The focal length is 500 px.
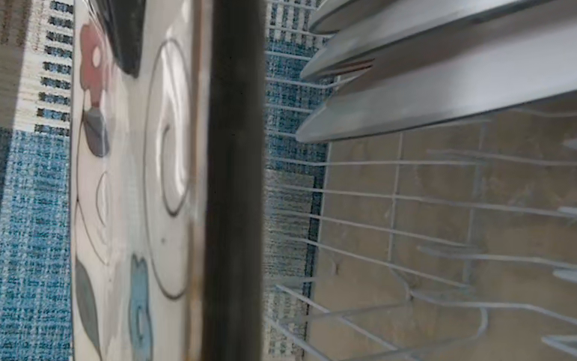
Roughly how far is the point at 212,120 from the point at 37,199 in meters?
0.478

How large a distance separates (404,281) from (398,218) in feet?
0.167

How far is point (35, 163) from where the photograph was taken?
475mm

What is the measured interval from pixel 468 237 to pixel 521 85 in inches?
9.22

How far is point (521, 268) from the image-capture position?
1.098 ft

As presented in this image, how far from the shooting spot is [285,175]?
0.579 metres

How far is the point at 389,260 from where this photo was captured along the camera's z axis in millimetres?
449

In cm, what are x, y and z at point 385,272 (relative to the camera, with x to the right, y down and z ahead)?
(8.1, 7.5, 45.3)

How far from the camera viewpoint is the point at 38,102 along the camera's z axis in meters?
0.475

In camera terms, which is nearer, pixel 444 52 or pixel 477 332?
pixel 444 52

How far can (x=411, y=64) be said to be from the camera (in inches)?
7.12

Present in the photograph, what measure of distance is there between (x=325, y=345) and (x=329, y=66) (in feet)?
1.221

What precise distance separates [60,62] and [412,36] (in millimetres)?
417

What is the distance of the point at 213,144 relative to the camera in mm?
66

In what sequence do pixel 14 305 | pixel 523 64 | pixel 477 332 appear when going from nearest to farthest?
1. pixel 523 64
2. pixel 477 332
3. pixel 14 305

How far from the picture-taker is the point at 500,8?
163 millimetres

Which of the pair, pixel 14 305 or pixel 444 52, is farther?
pixel 14 305

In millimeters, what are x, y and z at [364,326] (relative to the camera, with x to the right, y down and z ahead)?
(65, 124, 471)

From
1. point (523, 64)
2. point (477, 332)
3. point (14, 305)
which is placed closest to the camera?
point (523, 64)

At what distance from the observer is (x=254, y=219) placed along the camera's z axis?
6.8cm

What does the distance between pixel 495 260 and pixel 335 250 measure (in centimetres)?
19.5

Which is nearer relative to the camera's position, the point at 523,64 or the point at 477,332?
the point at 523,64

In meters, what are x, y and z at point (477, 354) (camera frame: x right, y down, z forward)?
(0.123, 0.109, 0.356)
